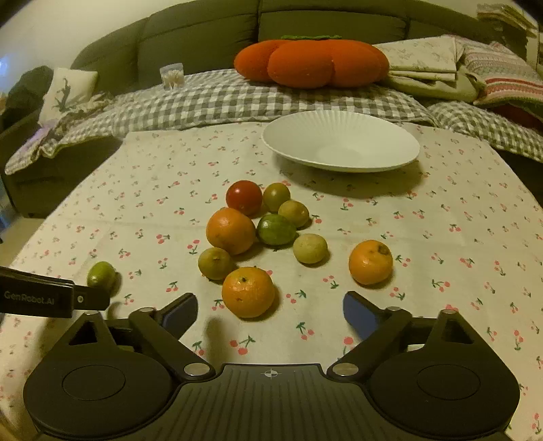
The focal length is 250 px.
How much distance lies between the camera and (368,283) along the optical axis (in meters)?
0.176

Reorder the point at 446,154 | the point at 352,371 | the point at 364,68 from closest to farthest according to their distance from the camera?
1. the point at 352,371
2. the point at 446,154
3. the point at 364,68

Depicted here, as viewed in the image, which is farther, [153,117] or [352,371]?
[153,117]

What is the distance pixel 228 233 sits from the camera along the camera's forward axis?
0.198 metres

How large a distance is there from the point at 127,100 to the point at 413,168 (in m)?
0.956

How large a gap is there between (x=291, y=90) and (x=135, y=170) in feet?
1.110

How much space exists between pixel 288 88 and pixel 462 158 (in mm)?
361

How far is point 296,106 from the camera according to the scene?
43.8cm

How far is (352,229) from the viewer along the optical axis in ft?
0.755

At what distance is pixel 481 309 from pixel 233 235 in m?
0.216

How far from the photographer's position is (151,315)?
0.290ft

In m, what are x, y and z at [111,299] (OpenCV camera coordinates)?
(-0.145, 0.058, 0.191)

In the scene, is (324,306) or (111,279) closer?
(324,306)

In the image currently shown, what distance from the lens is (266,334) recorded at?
0.526 feet

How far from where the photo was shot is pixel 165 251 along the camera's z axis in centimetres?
23.1

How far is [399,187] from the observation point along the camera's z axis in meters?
0.274

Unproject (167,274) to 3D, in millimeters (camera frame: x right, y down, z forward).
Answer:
(-93, 35, 210)

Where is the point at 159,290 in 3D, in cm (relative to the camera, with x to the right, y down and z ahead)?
(-9.6, 4.7, 19.8)

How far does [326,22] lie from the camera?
0.683 meters

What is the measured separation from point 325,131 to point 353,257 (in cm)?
25.9

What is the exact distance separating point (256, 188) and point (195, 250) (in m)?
0.085

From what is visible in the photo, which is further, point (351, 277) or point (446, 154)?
point (446, 154)

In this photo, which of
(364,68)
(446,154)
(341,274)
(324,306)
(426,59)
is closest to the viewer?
(324,306)
